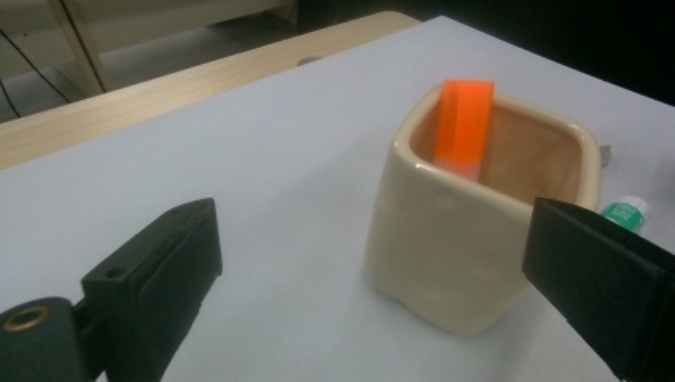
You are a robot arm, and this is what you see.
Input: I'm trying to tell which is farther from the camera, the spot at pixel (174, 166) or the spot at pixel (604, 148). Tell me briefly.
Output: The spot at pixel (604, 148) is more distant.
Input: At what distance from the camera does the spot at pixel (236, 347) appear? A rough figure will do. Tell me briefly.
Output: 19 cm from the camera.
Input: please estimate depth for the spot at pixel (128, 50)
A rough figure will do. Tell me briefly.
Output: About 167 cm from the camera.
Input: How far is the spot at pixel (304, 147) away from the spot at pixel (604, 148)? A rough figure will do. Tell me briefly.
Output: They're about 28 cm apart.
Input: Please report the distance between the lens and the spot at pixel (419, 56). A rough figure will do. Tell me briefly.
Output: The spot at pixel (419, 56) sits about 44 cm away.
Input: From this vantage point, how far off is the spot at pixel (296, 159)? A rough figure will do. Tell me briefly.
Output: The spot at pixel (296, 159) sits about 29 cm away.
